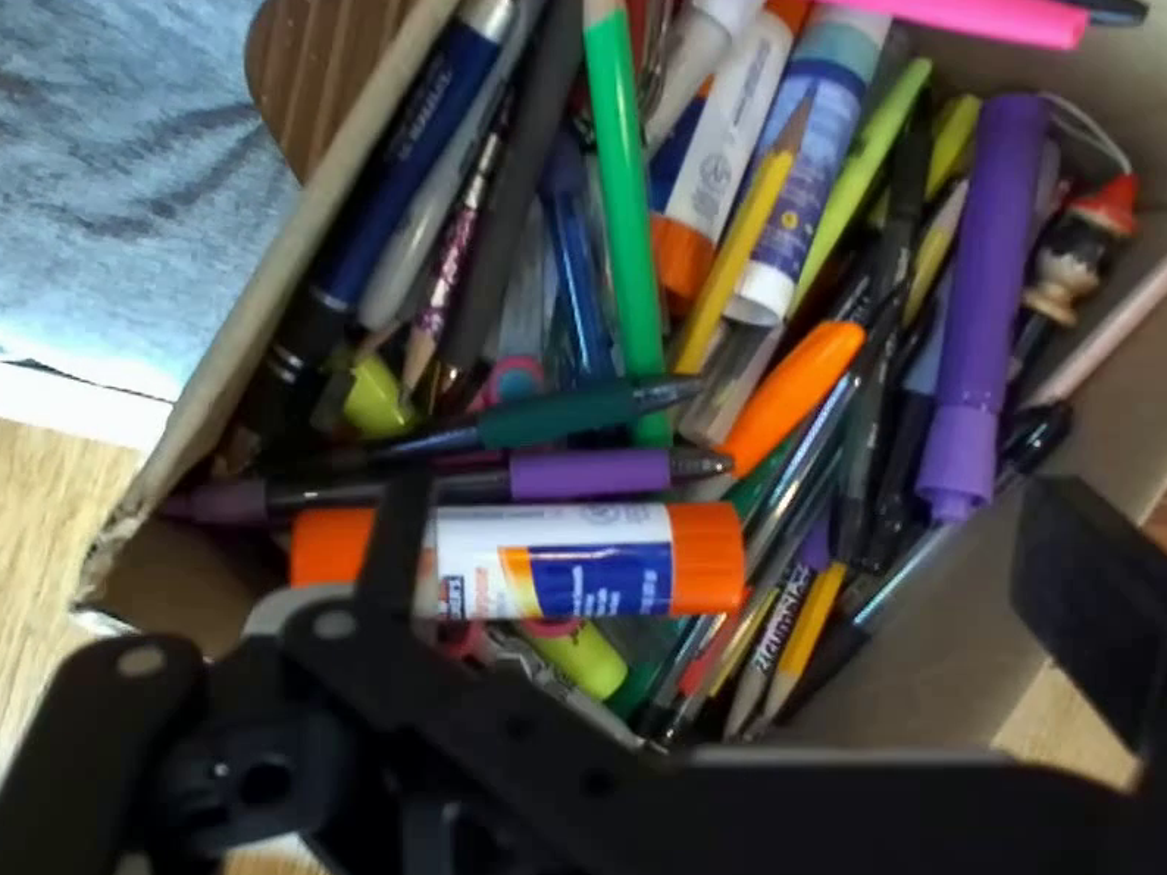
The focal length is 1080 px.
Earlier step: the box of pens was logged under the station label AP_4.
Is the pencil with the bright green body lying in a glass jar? No, it's in a cardboard box.
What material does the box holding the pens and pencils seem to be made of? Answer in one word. Cardboard
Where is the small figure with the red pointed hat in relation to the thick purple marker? The small figure with the red pointed hat is next to the thick purple marker, on its right.
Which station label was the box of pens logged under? AP_4
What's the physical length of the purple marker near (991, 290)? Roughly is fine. 12 centimetres
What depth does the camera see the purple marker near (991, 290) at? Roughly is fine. 28 centimetres
